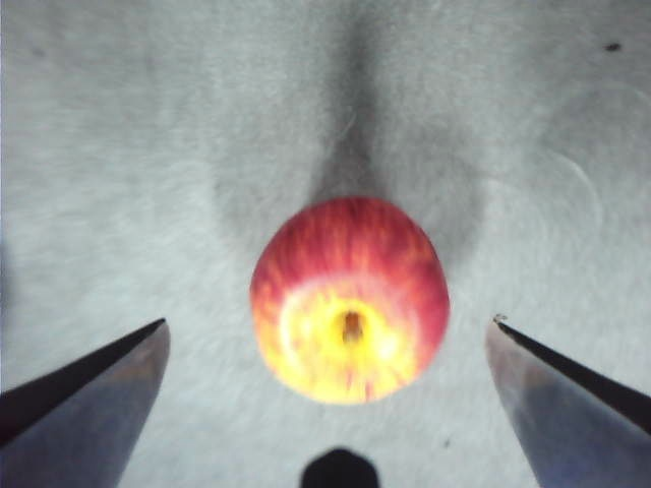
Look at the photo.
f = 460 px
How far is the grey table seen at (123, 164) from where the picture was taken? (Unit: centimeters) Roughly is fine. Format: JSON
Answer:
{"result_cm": 23}
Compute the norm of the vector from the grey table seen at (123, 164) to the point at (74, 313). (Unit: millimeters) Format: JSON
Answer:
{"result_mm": 91}
